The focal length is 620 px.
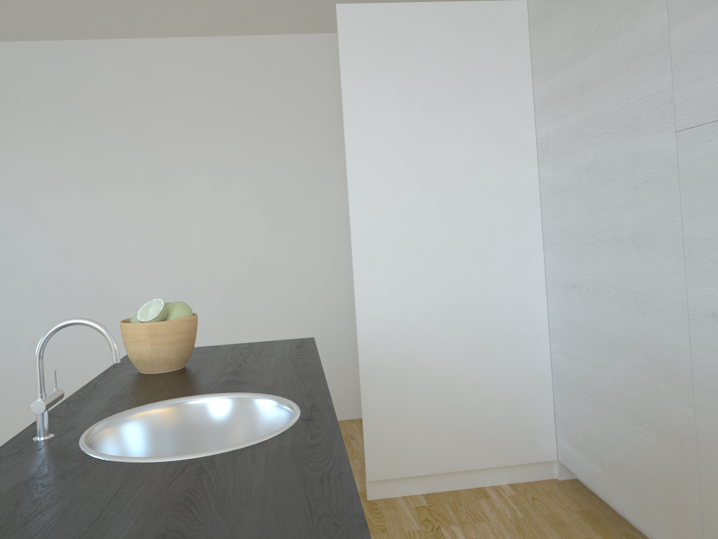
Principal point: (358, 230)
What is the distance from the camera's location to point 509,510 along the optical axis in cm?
280

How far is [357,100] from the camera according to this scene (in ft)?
9.83

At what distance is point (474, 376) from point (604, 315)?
763 millimetres

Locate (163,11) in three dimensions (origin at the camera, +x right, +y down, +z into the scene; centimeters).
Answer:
(-118, -132, 375)

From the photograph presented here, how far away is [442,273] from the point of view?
3.04 m

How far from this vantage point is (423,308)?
3.02m

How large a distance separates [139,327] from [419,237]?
1670 millimetres

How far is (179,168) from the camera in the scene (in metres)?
4.22

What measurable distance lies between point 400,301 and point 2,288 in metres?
2.76

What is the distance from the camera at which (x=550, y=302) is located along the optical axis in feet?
10.0

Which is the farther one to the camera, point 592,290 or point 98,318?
point 98,318

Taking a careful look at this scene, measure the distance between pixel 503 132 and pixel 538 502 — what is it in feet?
5.75

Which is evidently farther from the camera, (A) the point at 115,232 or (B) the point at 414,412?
(A) the point at 115,232

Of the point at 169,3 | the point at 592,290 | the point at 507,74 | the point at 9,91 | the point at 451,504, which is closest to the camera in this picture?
the point at 592,290

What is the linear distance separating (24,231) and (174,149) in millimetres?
1114

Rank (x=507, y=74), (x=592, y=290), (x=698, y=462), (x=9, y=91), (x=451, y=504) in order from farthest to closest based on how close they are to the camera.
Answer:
1. (x=9, y=91)
2. (x=507, y=74)
3. (x=451, y=504)
4. (x=592, y=290)
5. (x=698, y=462)

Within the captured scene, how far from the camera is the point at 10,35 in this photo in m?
3.99

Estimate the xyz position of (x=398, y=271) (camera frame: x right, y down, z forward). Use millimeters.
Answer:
(192, 202, 3010)

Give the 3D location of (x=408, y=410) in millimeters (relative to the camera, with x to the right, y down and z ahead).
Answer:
(240, 874, 3007)

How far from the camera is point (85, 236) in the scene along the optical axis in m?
4.14

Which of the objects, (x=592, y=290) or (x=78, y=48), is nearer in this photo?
(x=592, y=290)

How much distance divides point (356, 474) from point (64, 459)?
2539 mm

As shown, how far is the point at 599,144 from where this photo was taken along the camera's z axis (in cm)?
249
